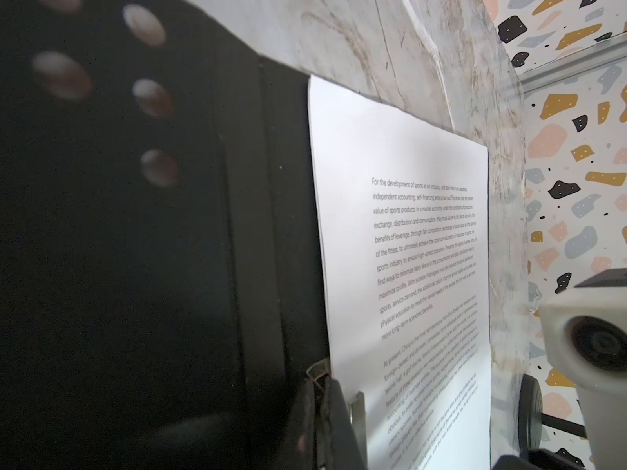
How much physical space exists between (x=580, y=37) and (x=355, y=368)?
2.021 ft

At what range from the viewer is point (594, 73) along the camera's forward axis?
1.496 ft

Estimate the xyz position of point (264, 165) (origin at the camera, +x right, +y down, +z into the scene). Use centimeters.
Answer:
(-1.5, -2.0, 8.5)

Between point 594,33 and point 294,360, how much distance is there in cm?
64.4

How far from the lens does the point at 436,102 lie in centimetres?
19.6

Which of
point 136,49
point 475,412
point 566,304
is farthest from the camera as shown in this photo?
point 475,412

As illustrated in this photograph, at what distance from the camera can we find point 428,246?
6.54 inches

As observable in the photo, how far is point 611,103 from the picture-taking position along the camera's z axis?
444 millimetres

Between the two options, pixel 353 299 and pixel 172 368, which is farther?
pixel 353 299

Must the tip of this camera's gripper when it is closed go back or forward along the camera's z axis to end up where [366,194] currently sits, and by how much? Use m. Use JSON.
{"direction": "forward", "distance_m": 0.030}

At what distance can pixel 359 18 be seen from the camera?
0.131m

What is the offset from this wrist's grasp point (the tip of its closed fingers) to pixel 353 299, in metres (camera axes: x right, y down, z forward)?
(0.015, -0.029, 0.021)

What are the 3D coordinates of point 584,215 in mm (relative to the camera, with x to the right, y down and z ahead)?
(502, -33, 470)

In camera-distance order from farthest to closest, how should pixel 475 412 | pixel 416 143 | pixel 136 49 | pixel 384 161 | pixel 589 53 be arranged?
pixel 589 53 > pixel 475 412 > pixel 416 143 > pixel 384 161 > pixel 136 49

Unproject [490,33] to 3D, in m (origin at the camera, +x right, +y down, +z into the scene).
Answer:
(0.213, -0.225, 0.319)

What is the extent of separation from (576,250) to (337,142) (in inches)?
24.24

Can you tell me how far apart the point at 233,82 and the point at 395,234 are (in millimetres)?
98

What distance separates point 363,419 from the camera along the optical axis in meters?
0.112

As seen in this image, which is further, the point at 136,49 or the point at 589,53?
the point at 589,53

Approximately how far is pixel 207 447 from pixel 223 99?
9.0 centimetres

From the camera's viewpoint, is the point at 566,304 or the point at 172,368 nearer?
the point at 172,368

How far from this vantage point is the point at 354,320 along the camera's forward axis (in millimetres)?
112

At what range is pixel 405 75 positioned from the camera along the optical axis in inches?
6.42

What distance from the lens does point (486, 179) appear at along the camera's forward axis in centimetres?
28.3

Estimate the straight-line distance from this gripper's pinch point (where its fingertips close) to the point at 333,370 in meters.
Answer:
0.013

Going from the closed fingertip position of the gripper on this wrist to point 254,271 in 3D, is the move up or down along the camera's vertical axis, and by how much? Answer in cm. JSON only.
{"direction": "up", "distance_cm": 4.5}

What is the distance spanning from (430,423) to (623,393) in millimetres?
108
